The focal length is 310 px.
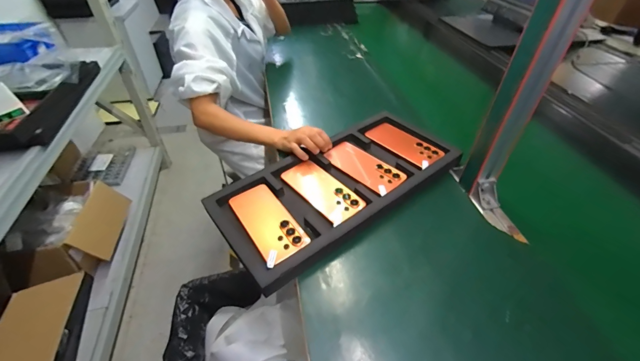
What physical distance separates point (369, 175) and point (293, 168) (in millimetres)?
155

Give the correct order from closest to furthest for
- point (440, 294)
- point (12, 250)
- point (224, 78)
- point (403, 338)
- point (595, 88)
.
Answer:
1. point (403, 338)
2. point (440, 294)
3. point (224, 78)
4. point (12, 250)
5. point (595, 88)

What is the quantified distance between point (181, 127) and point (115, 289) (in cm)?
130.2

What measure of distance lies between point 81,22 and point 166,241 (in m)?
1.374

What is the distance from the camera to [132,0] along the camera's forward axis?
2123 mm

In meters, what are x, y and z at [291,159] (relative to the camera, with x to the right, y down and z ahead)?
(-0.060, -0.044, 0.636)

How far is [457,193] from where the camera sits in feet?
1.960

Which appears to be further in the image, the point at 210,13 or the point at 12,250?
the point at 12,250

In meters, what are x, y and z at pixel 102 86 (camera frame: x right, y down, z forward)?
(-0.789, -0.339, 1.110)

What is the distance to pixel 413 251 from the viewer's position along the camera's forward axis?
0.508 m

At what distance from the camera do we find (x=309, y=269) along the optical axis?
0.481 m

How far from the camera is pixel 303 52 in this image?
3.970 ft

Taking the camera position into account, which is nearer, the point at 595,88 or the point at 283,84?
the point at 283,84

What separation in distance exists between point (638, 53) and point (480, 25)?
60.5 centimetres

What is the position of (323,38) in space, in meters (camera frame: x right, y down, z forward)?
(0.015, -0.581, 1.258)

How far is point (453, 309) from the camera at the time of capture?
441 millimetres

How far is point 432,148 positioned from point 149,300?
118.2 centimetres

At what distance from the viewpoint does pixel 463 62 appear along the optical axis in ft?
7.661

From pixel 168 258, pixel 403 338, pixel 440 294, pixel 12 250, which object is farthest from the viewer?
pixel 168 258

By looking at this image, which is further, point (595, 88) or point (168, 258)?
point (595, 88)

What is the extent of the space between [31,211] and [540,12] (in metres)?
1.520

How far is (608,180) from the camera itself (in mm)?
801

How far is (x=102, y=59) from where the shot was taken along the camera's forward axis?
129.1cm
